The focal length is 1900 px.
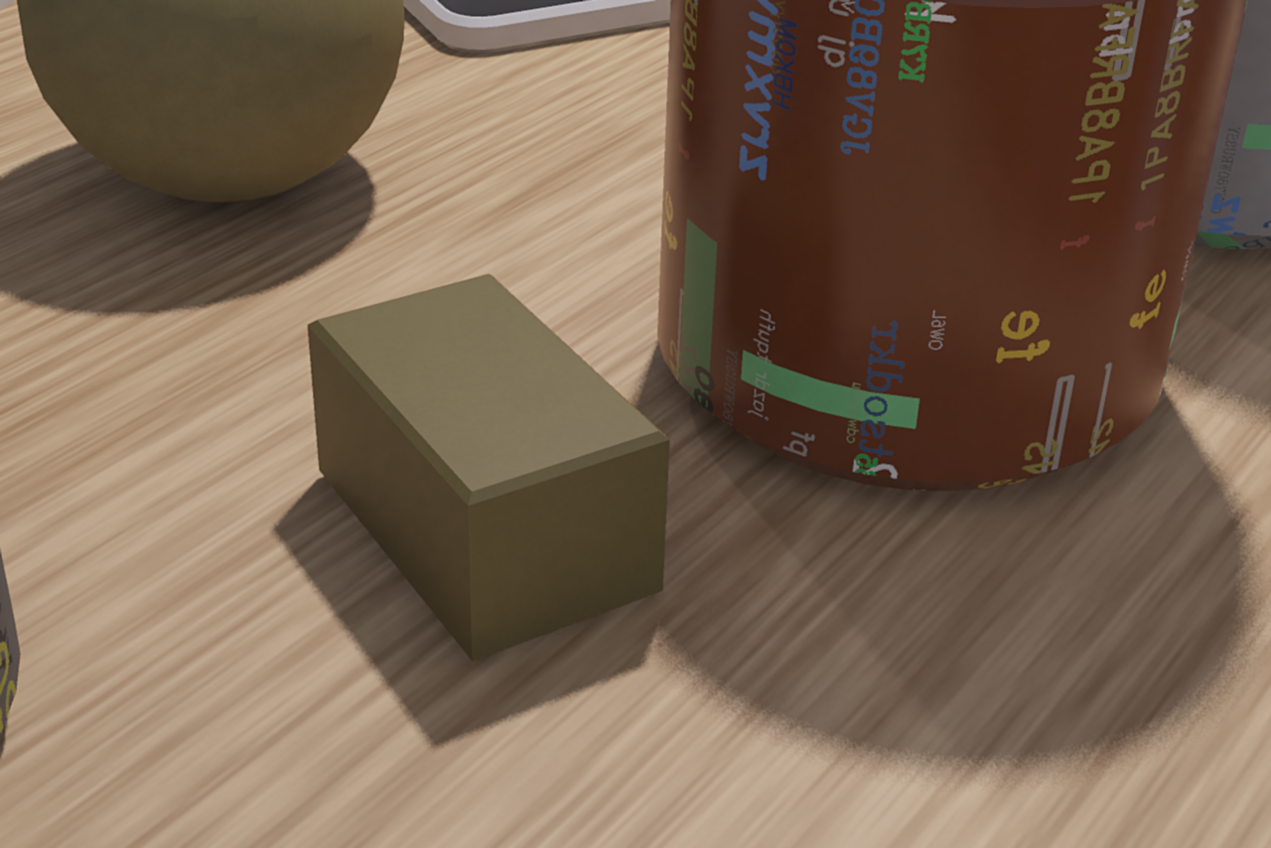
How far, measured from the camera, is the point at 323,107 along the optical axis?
0.320 m

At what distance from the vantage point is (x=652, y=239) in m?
0.340

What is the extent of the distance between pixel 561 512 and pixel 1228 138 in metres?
0.153

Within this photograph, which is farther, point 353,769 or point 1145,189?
point 1145,189

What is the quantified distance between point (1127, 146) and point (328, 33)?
0.136 meters

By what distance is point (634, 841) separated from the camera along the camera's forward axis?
220mm

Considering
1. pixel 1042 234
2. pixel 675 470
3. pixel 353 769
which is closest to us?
pixel 353 769

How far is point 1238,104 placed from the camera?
32.2 centimetres

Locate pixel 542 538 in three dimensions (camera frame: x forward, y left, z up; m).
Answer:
(0.239, 0.012, -0.014)

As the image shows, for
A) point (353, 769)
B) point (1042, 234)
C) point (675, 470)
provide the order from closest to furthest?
point (353, 769) → point (1042, 234) → point (675, 470)

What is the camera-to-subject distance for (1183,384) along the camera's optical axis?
12.01 inches

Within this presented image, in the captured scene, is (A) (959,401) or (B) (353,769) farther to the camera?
(A) (959,401)

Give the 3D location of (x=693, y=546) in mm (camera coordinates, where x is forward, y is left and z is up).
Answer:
(266, -8, -17)

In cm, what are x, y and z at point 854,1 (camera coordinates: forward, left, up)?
(23.5, -2.7, 5.2)

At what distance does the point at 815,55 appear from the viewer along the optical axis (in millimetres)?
242

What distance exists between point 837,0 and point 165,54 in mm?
122

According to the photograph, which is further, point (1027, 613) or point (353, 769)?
point (1027, 613)

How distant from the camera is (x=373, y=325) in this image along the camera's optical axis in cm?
26.1

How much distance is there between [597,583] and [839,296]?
0.168 ft

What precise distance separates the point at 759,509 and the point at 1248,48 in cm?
12.1

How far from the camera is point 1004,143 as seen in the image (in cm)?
24.1

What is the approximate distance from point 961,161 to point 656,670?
0.076 metres

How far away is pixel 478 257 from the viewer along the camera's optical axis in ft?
1.093
